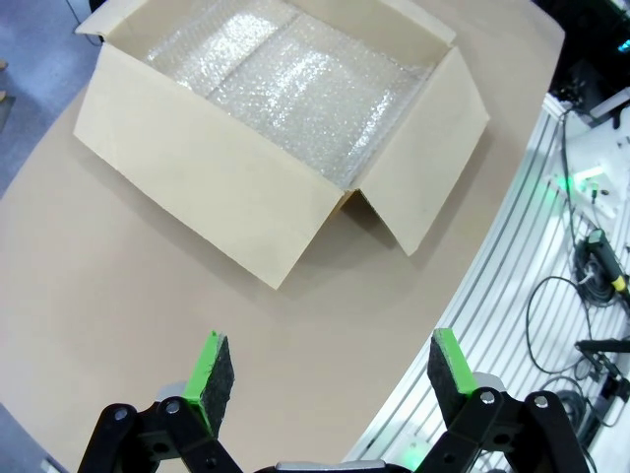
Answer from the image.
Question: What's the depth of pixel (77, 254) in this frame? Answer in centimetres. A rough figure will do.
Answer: about 38cm

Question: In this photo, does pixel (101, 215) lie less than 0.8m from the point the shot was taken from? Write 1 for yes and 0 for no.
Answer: 1

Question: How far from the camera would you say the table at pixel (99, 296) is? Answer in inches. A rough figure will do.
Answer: about 15in

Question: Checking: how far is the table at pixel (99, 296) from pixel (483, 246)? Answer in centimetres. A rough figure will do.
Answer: about 62cm

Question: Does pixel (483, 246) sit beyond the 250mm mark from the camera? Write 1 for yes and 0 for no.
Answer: 1

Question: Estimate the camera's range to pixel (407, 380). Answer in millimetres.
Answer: about 541mm

